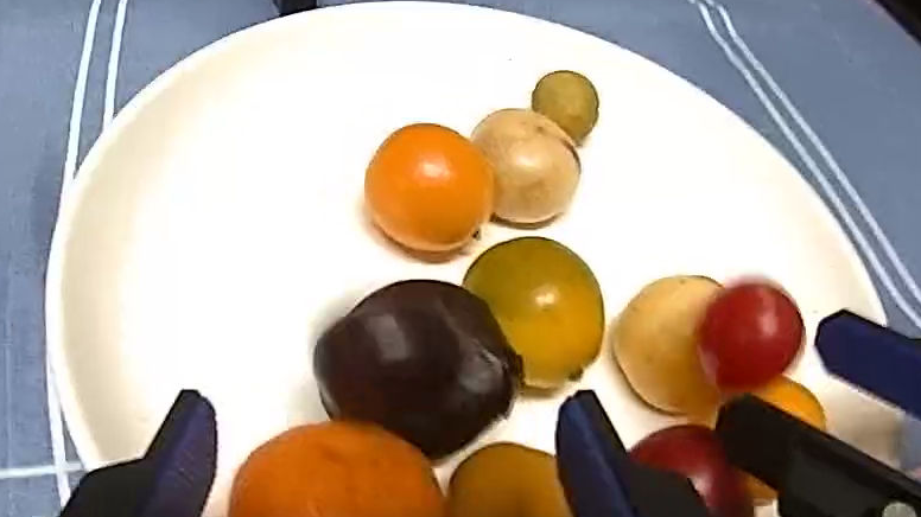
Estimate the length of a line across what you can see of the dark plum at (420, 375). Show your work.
Actual size ~ 4.3 cm
Endpoints: (362, 299), (472, 442)
Apparent size = sqrt((472 - 362)**2 + (442 - 299)**2) = 180 px
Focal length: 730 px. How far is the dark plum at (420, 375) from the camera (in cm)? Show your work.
Distance from the camera = focal length * actual size / apparent size = 730 * 4.3 / 180 = 17.4 cm
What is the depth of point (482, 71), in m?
0.278
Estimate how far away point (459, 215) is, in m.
0.210
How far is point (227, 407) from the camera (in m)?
0.181
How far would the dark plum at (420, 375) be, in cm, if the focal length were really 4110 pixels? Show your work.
Distance from the camera = focal length * actual size / apparent size = 4110 * 4.3 / 180 = 98.2 cm
